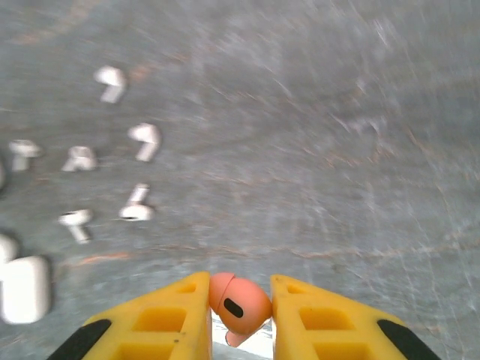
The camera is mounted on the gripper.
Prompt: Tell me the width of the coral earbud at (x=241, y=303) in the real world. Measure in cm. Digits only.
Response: 1.5

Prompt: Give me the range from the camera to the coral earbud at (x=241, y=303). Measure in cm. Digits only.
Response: 8.3

